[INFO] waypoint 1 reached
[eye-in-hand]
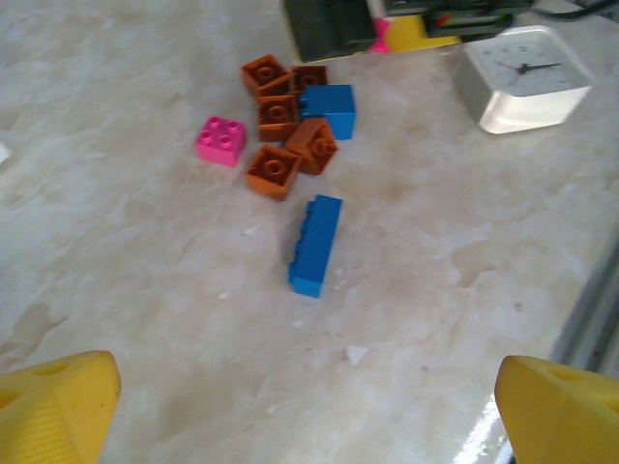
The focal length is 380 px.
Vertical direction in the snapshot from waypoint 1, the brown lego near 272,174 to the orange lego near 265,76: up.
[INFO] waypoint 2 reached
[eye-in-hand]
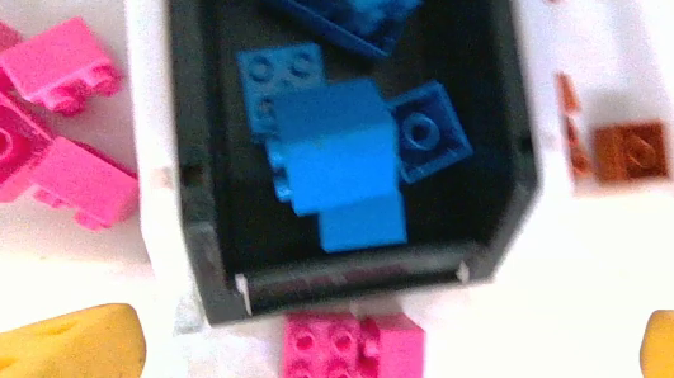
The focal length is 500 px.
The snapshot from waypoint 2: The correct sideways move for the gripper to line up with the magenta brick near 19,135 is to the left.
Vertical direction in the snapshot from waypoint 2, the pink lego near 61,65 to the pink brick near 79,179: down.
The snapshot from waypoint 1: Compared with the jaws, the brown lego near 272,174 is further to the left in the image.
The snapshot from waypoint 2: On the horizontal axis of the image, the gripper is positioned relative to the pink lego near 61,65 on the right.
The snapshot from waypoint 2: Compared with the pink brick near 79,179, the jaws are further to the right in the image.
